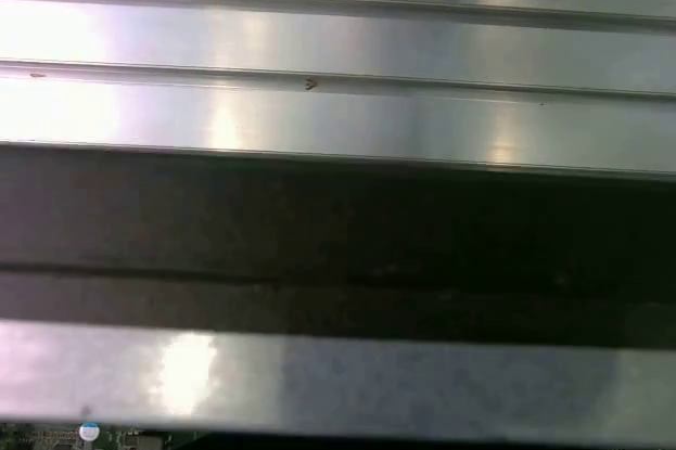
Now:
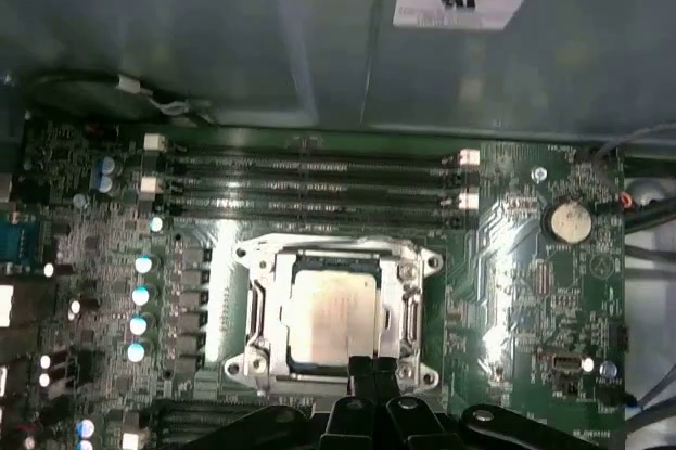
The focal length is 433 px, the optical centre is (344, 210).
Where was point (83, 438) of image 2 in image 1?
out of view
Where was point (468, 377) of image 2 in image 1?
out of view
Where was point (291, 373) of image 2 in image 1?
out of view
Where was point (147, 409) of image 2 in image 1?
out of view
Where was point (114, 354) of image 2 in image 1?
out of view
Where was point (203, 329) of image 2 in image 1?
out of view
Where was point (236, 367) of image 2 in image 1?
out of view
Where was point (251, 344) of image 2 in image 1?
out of view
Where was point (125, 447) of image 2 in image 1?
out of view
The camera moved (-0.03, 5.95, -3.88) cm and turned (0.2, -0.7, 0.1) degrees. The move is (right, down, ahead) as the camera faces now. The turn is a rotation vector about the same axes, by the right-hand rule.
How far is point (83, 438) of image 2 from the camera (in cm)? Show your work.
In image 1: out of view, so can't triangulate
Estimated depth ≈ 20.2 cm
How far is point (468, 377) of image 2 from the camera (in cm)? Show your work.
In image 1: out of view, so can't triangulate
Estimated depth ≈ 20.7 cm
